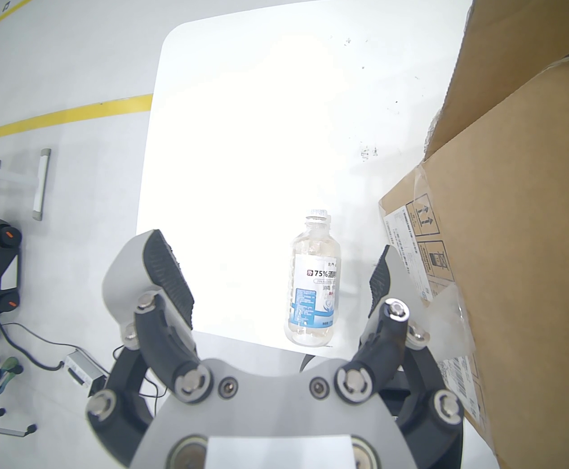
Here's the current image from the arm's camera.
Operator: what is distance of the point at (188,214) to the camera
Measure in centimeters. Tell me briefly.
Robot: The depth of the point at (188,214) is 37.8 cm.
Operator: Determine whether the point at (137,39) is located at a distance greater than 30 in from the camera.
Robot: yes
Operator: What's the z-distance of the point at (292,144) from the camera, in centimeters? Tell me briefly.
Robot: The distance from the camera to the point at (292,144) is 35.0 cm.
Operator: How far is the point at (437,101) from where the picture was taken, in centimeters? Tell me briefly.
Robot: Seen from the camera, the point at (437,101) lies at a depth of 31.1 cm.
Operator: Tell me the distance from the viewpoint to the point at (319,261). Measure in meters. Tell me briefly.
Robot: The point at (319,261) appears at a camera distance of 0.272 m.
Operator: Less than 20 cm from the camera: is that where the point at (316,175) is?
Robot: no
